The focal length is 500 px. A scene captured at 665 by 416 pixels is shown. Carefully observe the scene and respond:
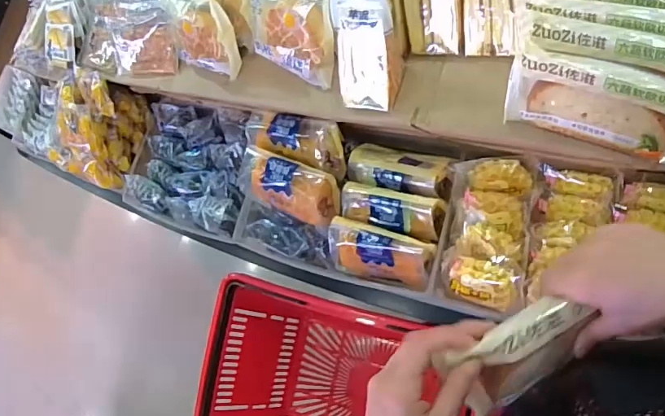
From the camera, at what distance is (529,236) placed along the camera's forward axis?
1.808 ft

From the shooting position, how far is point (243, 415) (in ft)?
3.11

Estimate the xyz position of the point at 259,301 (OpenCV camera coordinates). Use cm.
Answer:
(-15.1, 18.4, 98.0)

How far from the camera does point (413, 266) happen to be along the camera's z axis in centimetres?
63.2

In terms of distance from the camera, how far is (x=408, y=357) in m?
0.32

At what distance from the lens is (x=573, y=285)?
1.009 ft

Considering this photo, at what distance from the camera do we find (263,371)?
3.258 ft

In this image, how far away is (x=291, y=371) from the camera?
1.08 metres

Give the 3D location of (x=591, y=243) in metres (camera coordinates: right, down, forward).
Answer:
(0.172, 0.028, 0.303)

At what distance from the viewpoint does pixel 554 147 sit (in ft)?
1.62

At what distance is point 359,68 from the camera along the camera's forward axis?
544 mm
